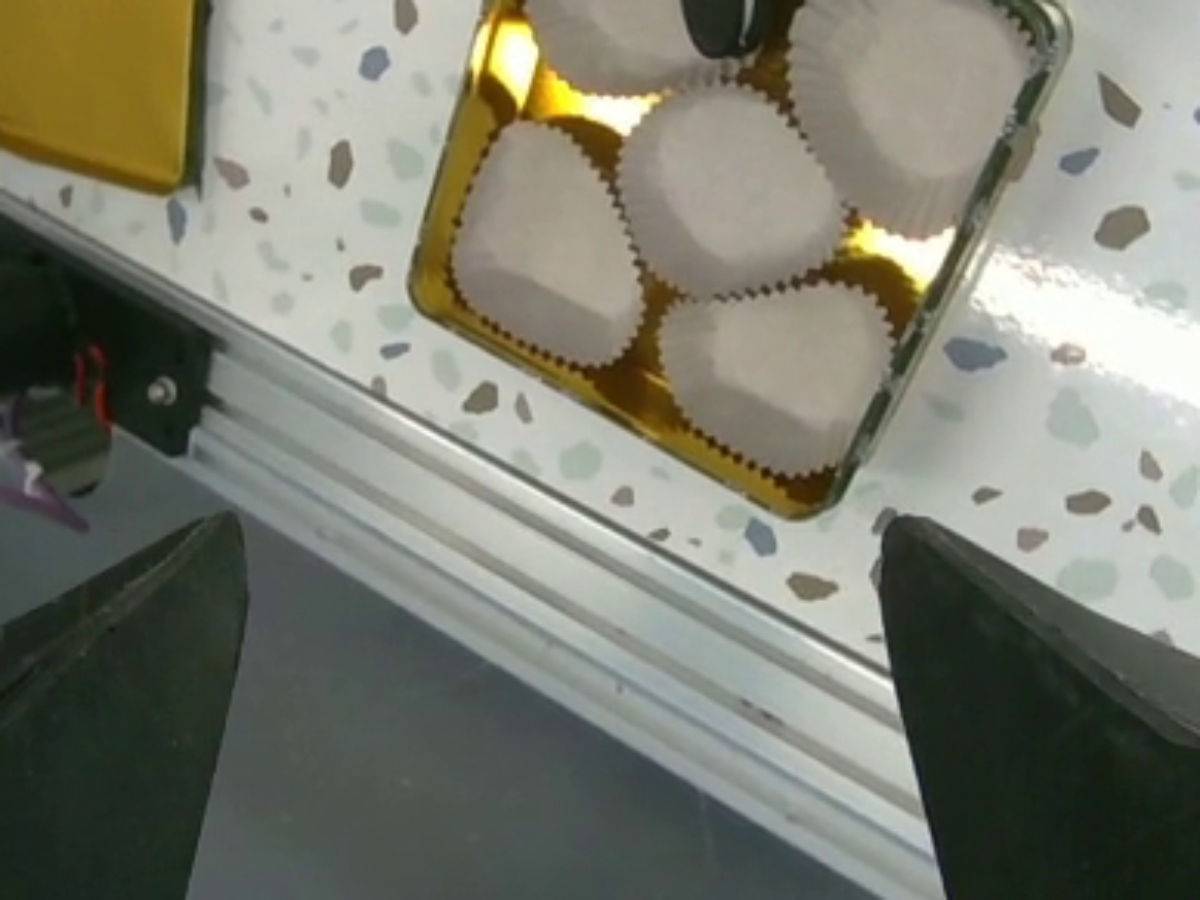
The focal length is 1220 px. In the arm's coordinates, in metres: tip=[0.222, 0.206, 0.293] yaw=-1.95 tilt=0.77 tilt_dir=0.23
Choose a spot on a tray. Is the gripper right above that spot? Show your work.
Tray: at (907, 273)
Going straight down, the gripper lands at: (982, 259)
Error right in the picture ≈ -0.022 m
Error up in the picture ≈ -0.005 m
Picture right, in the arm's axes = (cos(yaw), sin(yaw)) = (cos(-1.95), sin(-1.95)) = (-0.370, -0.929)
Picture up, in the arm's axes = (-sin(yaw), cos(yaw)) = (0.929, -0.370)
Move = error right × picture right + error up × picture up = -0.022 × (-0.370, -0.929) + (-0.005) × (0.929, -0.370) = (0.003, 0.022) m
New position = tip + move = (0.222, 0.206) + (0.003, 0.022) = (0.225, 0.228) m
Length of the move = √(0.003² + 0.022²) = 0.022 m
Lined up (within 0.02 m)? 0.022 ≥ 0.02, so no
